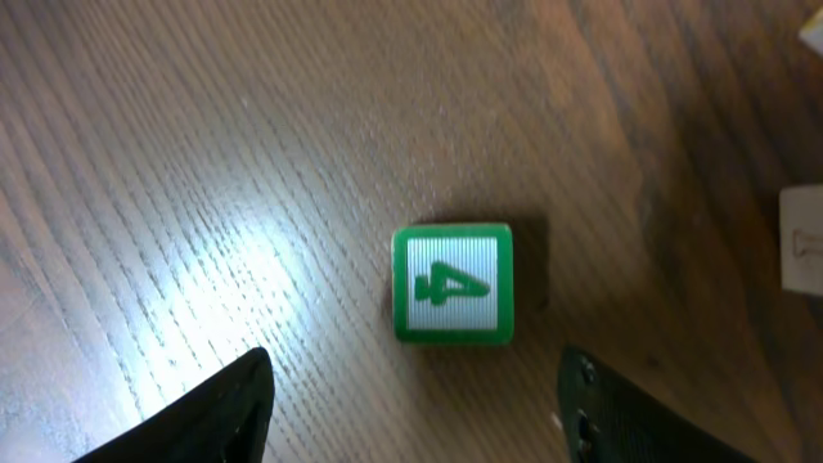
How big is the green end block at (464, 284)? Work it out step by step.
Real span ≈ 3.0 cm
Opposite edges: (392, 284), (512, 284)
Apparent span = 512 − 392 = 120 px
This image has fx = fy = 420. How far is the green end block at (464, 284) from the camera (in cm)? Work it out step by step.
Depth = focal length × real span ÷ apparent span = 420 × 3.0 ÷ 120 = 10.5 cm
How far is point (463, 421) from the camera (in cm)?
13.4
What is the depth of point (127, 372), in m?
0.14
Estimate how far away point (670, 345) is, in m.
0.13
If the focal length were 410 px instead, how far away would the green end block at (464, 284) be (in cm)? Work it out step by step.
Depth = focal length × real span ÷ apparent span = 410 × 3.0 ÷ 120 = 10.2 cm
